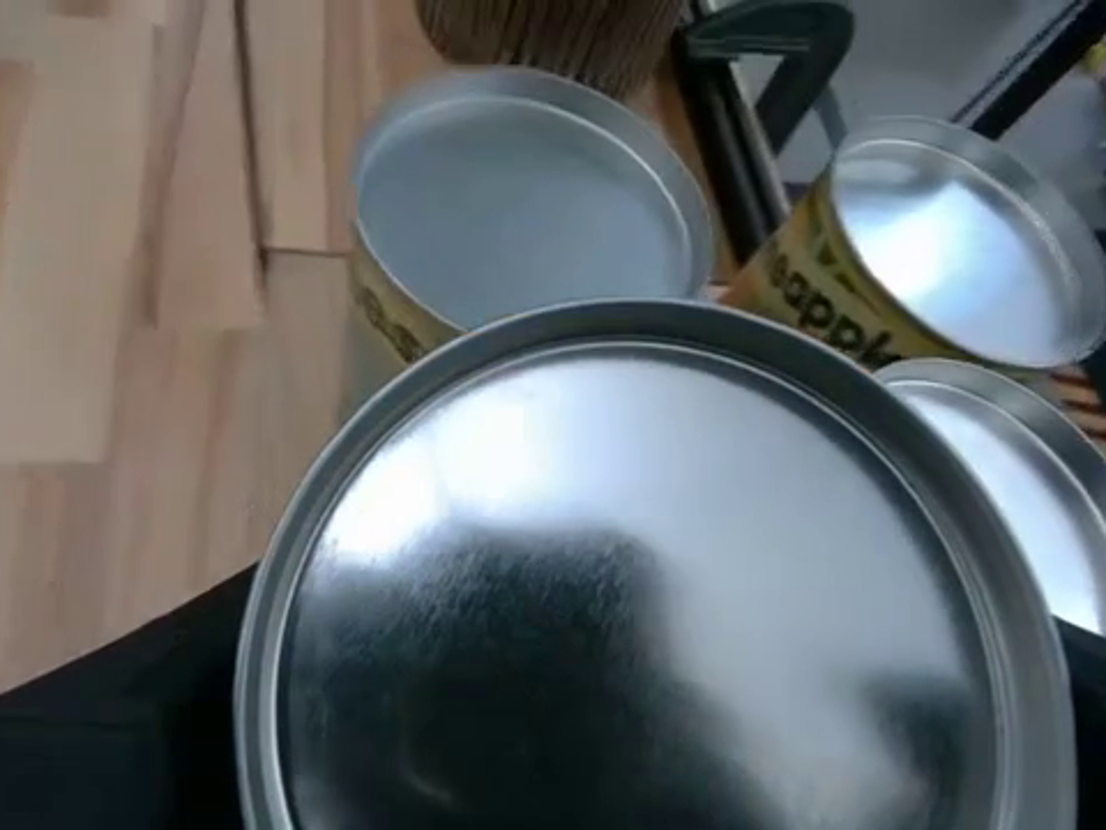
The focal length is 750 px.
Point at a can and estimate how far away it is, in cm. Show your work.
Position in the image: (650, 586)
Edges: (261, 563), (1028, 563)
Size in pixels = 1028 − 261 = 767 px
Real size ≈ 7.5 cm
Distance from the camera = focal length × real size ÷ size in pixels = 750 × 7.5 ÷ 767 = 7.3 cm
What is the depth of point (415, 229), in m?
0.13
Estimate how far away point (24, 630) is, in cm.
21.3
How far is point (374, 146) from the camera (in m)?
0.13
